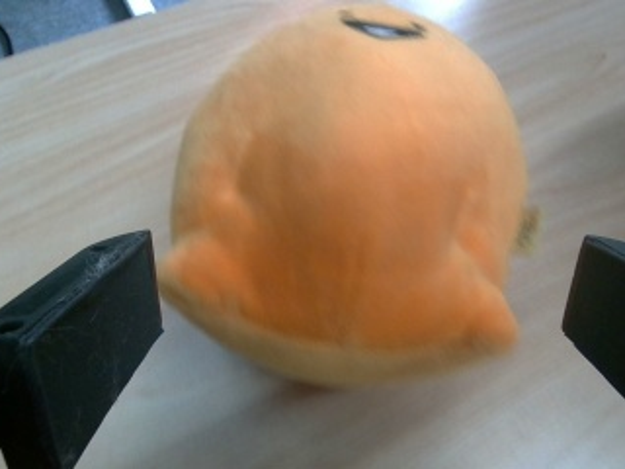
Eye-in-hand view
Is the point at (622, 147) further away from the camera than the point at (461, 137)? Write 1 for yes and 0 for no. 1
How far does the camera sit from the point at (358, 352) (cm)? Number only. 11.8
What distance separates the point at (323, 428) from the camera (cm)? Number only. 16.8
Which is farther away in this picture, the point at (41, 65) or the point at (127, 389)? point at (41, 65)
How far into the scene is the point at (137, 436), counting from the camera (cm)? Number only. 16.8
